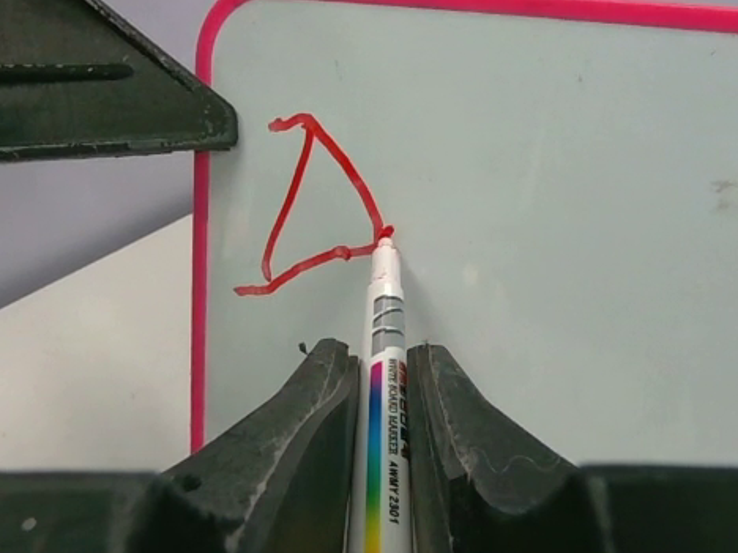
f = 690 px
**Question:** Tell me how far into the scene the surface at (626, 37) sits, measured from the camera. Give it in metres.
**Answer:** 0.170

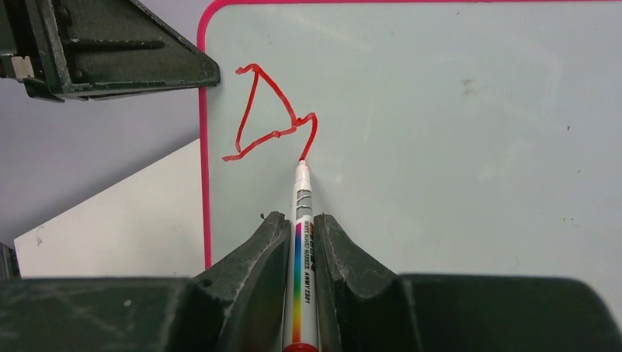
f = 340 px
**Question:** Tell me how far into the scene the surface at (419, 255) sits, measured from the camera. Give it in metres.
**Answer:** 0.201

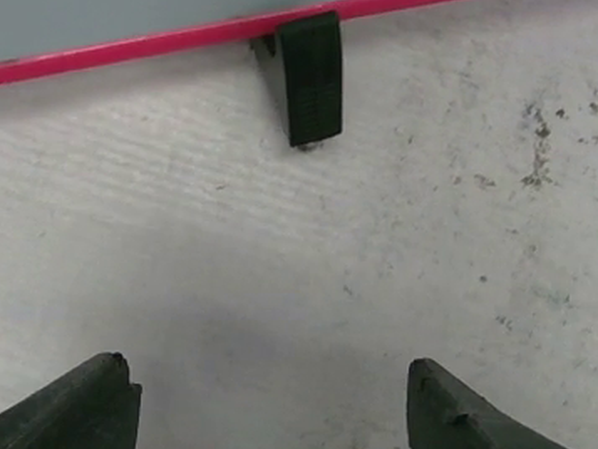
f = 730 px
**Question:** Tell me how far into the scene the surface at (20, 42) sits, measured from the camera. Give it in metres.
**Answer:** 0.174

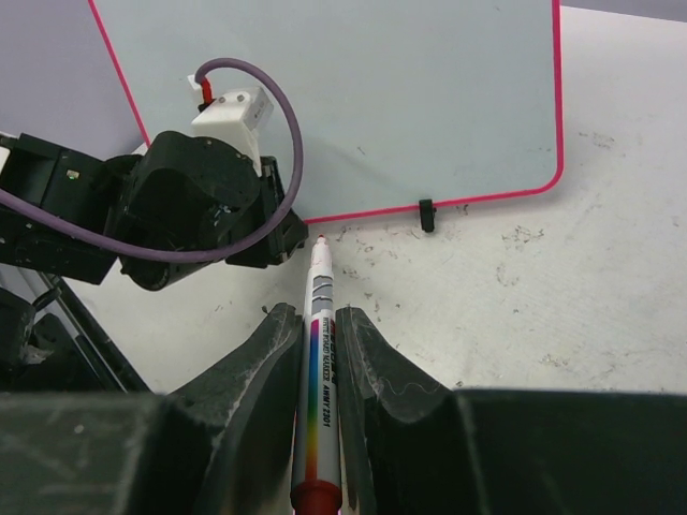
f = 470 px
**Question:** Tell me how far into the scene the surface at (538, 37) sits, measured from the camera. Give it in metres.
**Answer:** 0.385

